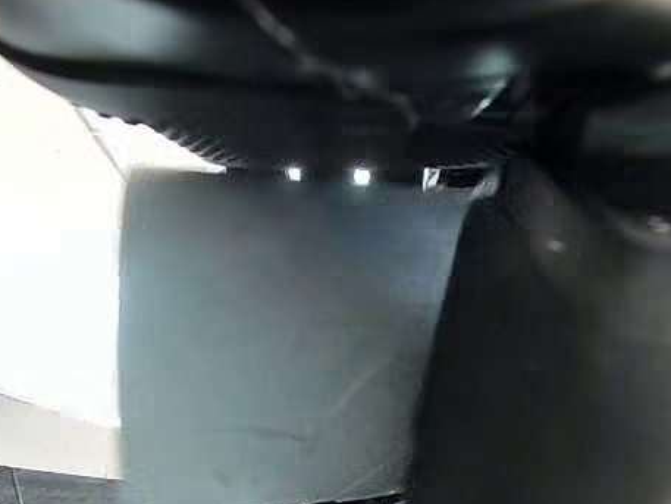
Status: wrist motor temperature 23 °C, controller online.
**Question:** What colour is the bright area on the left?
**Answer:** The bright area on the left is white.

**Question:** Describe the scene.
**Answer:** A blurry close-up shows a smooth, greyish-blue surface filling the middle, with dark shapes above and to the right. A very bright white area is on the left, and a few small bright spots line the top edge of the grey surface.

**Question:** Next, the distance between the point at pixel <269, 343> and the surface at <408, 375>. Measure in inches. Use a full sentence.
**Answer:** The point at pixel <269, 343> and the surface at <408, 375> sit about 1.0 inches from each other.

**Question:** Estimate the extra distance from the camera to the surface at <408, 375> compared with the surface at <508, 40>. Measure in inches. Use a full sentence.
**Answer:** Relative to the camera, the surface at <408, 375> is deeper than the surface at <508, 40> by 1.1 inches.

**Question:** I need to know: is the surface at <157, 445> over 1 inch from the camera? Yes or no?
**Answer:** yes

**Question:** Say the depth of the point at pixel <269, 343>. Measure in inches. Use a full sentence.
**Answer:** Relative to the camera, the point at pixel <269, 343> sits at a depth of 2.8 inches.

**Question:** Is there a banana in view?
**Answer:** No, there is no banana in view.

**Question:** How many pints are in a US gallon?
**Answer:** 8 pints

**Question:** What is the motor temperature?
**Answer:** 23 °C

